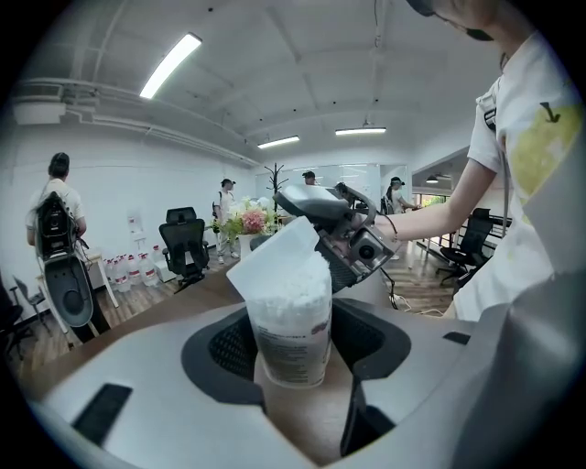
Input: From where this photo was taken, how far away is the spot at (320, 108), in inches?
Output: 111.8 in
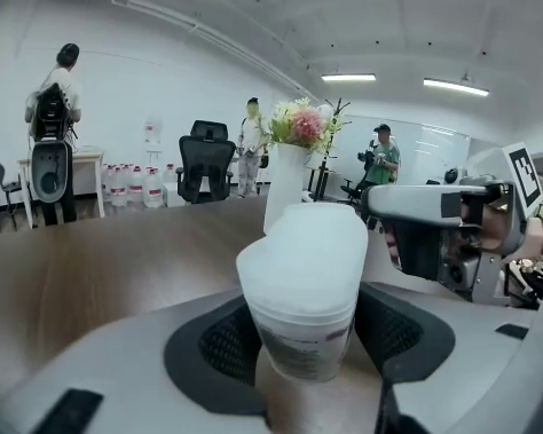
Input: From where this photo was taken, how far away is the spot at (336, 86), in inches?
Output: 148.5 in
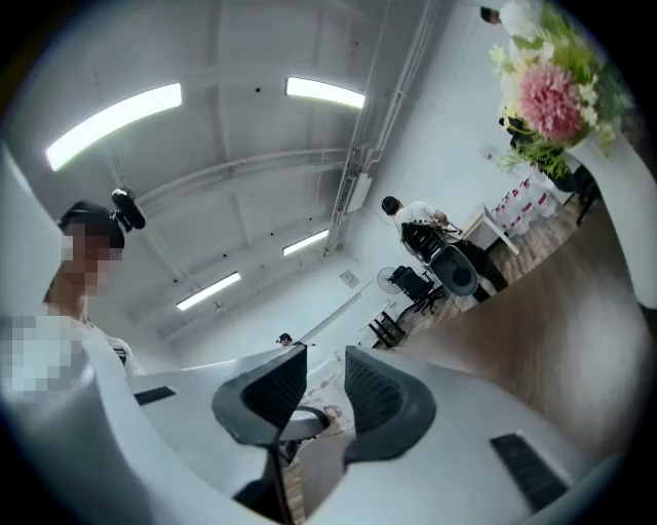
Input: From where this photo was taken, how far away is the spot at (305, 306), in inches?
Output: 149.9 in
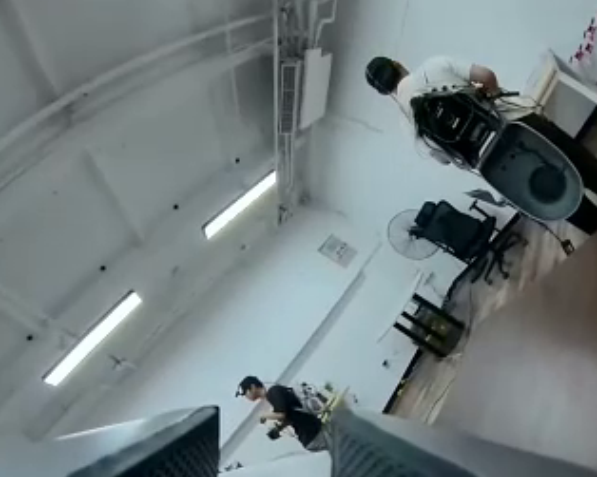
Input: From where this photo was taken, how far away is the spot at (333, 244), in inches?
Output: 178.1 in
